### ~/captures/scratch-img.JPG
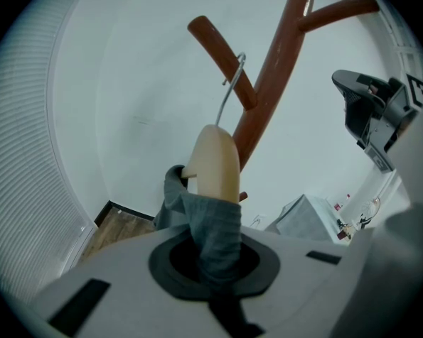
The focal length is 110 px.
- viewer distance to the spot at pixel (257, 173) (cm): 61.3
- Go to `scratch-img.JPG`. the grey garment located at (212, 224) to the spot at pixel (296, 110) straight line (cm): 65.3
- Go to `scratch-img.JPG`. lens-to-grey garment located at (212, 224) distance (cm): 6.6
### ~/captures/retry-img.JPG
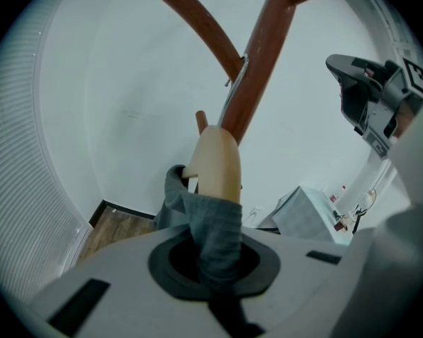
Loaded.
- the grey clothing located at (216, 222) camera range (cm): 6.6
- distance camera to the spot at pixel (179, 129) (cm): 46.0
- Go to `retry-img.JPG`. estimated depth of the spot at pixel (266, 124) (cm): 47.8
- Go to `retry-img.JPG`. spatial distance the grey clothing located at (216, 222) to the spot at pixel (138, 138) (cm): 57.5
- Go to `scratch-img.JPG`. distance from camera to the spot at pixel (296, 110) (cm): 42.3
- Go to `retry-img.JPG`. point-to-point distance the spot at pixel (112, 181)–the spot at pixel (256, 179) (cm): 100.5
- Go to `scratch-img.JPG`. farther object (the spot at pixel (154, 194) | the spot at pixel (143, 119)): spot at pixel (154, 194)
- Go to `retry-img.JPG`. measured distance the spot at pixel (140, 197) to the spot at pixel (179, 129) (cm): 58.2
